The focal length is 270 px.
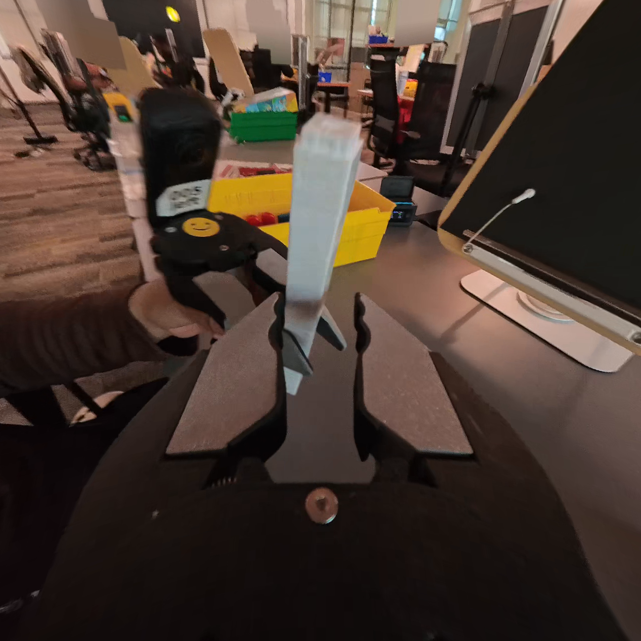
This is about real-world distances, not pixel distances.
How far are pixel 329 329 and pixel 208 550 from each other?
5.68 inches

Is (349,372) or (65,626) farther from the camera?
(349,372)

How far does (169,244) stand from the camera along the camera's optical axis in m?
0.19

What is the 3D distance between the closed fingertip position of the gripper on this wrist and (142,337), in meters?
0.20

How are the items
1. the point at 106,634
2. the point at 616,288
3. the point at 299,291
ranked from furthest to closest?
the point at 616,288, the point at 299,291, the point at 106,634

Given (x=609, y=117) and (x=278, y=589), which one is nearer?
(x=278, y=589)

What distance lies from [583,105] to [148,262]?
2.107 feet

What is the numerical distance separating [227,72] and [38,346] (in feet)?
5.29

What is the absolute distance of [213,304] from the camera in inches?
6.76

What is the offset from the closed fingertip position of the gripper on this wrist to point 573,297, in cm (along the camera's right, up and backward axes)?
(27.2, 1.0, -13.6)

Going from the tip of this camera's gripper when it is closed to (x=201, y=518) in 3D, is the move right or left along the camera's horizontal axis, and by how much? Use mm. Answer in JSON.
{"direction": "left", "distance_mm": 21}

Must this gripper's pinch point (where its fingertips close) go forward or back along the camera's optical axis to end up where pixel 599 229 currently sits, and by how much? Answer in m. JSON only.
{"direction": "forward", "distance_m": 0.137}

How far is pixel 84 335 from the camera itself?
25.7 centimetres

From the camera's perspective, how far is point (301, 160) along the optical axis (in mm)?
92

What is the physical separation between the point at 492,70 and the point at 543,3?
124 mm

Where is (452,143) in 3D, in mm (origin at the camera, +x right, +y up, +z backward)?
(404, 545, -826)

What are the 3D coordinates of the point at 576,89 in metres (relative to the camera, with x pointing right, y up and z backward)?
(0.296, 0.267, -0.311)

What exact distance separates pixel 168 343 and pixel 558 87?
0.54 metres

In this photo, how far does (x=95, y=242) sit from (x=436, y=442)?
2639 millimetres

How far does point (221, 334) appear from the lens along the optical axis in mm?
224

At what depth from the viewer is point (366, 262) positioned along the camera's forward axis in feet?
1.65

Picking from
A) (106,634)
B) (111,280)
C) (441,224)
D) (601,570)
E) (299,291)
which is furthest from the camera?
(111,280)

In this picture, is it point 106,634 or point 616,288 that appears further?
point 616,288

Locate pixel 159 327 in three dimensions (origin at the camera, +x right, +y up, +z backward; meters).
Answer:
(-0.151, -0.006, -0.252)

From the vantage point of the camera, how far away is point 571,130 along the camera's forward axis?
0.31 metres

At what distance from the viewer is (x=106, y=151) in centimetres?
328.7

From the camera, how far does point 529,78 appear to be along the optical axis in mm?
608
